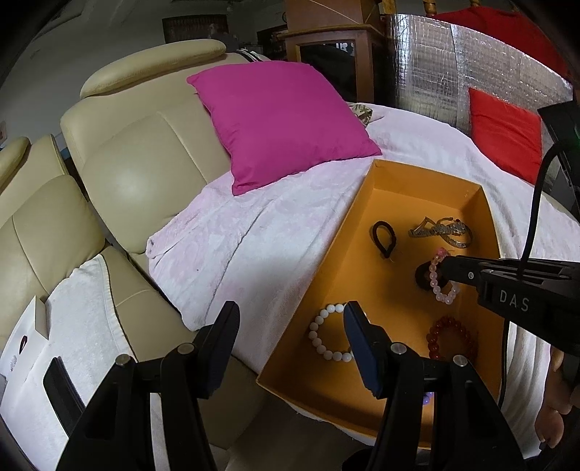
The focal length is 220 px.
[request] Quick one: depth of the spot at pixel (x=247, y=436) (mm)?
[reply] 238 millimeters
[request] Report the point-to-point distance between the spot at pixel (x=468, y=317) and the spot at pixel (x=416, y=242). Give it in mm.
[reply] 127 millimeters
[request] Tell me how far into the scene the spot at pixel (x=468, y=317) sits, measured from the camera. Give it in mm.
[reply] 185 millimeters
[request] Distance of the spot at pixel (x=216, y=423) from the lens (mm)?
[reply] 188 millimeters
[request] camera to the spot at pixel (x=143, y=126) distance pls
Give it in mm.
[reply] 376 millimeters
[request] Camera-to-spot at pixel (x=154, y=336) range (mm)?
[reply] 246 millimeters
